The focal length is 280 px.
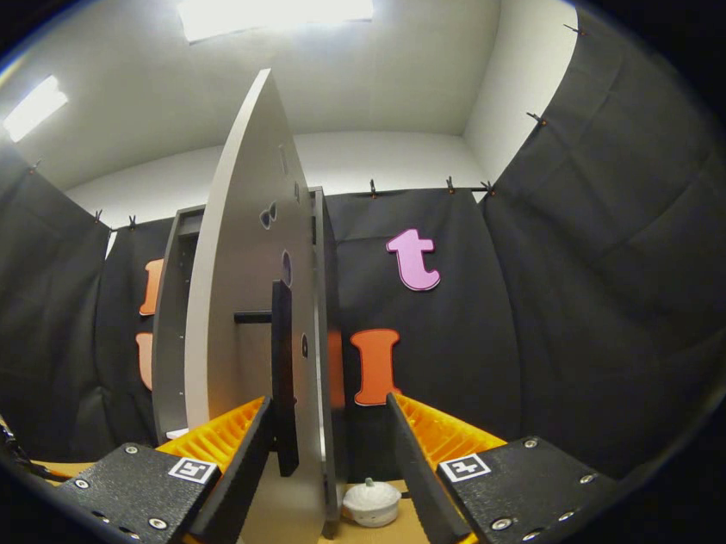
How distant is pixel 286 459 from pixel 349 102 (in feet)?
7.088

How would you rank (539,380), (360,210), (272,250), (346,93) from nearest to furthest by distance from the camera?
(272,250) < (539,380) < (360,210) < (346,93)

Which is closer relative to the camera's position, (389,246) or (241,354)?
(241,354)

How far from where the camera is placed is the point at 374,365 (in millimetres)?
835

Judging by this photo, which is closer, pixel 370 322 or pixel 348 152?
pixel 370 322

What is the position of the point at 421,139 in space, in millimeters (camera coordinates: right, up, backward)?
(494, 1183, -1924)

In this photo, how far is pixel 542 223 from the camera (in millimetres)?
777

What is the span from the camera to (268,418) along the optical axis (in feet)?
0.411

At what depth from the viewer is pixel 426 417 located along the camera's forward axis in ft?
0.371

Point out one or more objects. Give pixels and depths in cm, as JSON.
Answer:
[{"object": "door", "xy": [246, 299], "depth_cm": 19.7}]

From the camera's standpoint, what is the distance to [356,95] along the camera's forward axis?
5.260 feet

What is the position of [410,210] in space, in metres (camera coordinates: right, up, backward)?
(0.190, 0.272, -1.050)

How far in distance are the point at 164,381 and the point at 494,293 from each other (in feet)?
3.294

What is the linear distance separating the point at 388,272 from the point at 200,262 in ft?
2.702

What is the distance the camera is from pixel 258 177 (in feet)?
0.808

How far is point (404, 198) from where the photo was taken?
107.5 centimetres

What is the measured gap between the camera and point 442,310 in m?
0.899

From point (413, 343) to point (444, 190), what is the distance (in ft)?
2.329
